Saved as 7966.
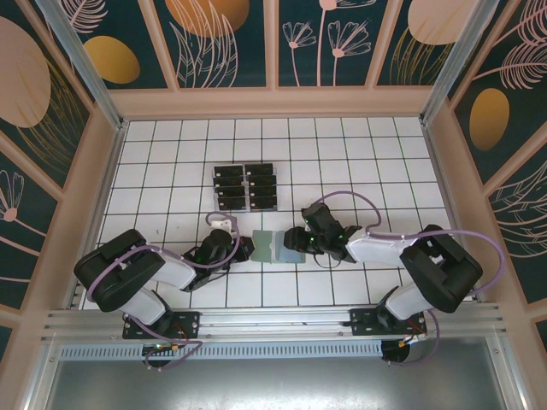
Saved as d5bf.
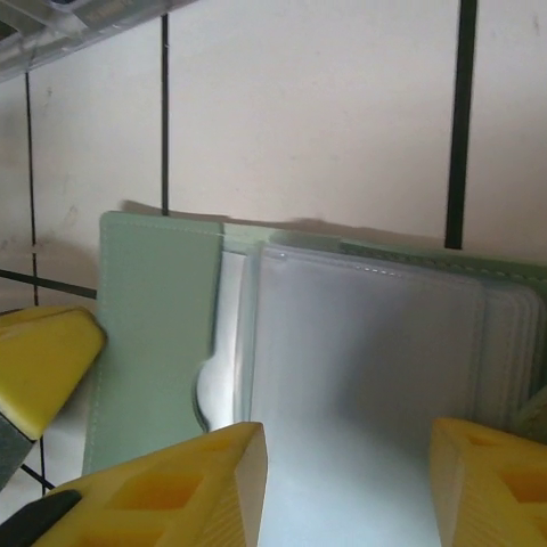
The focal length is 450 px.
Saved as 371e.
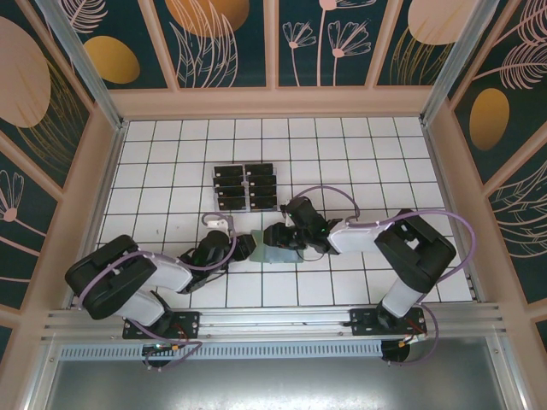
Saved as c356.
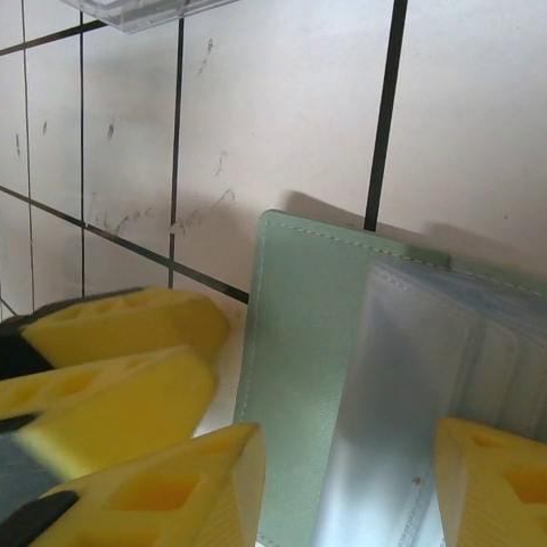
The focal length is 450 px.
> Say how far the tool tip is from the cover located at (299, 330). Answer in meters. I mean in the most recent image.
0.042 meters
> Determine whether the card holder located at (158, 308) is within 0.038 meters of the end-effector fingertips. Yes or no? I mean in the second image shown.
No
